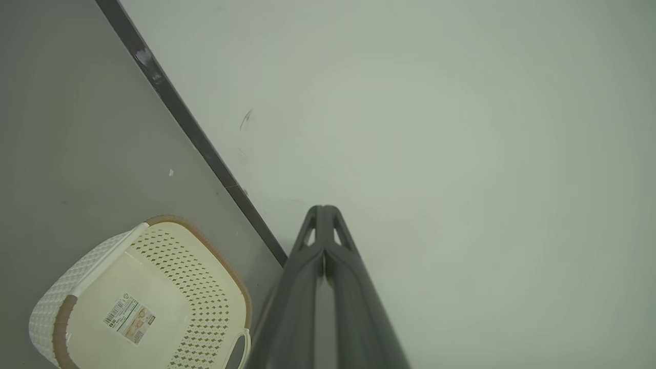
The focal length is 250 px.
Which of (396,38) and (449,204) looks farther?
(449,204)

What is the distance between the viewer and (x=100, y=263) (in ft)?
0.92

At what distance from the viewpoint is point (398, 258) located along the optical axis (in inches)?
29.77

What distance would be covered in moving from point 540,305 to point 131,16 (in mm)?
1328

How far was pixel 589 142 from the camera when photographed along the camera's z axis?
1.557 ft

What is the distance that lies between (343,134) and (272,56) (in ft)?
0.70

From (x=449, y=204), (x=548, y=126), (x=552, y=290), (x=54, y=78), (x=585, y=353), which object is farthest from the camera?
(x=585, y=353)

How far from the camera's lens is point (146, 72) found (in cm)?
53.7

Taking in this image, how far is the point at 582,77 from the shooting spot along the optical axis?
1.366 feet

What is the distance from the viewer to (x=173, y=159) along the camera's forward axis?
0.57 m

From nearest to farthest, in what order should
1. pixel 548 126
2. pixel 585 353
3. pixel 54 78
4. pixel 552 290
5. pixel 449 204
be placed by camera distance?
pixel 54 78, pixel 548 126, pixel 449 204, pixel 552 290, pixel 585 353

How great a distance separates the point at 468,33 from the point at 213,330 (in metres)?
0.72

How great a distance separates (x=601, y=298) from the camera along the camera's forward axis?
2.277 ft

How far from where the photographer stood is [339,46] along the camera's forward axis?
46.0cm

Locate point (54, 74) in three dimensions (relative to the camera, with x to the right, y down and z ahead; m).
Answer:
(-0.449, -0.172, 0.380)

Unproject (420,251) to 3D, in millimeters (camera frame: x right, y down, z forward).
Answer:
(269, 212, 722)

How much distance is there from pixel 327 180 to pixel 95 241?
0.46m

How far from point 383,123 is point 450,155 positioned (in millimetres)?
164

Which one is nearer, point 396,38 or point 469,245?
point 396,38

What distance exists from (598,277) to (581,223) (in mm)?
236

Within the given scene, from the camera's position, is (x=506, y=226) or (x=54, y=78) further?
(x=506, y=226)

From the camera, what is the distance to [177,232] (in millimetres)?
415

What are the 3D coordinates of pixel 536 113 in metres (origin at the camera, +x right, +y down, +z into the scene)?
(0.401, -0.126, 0.466)
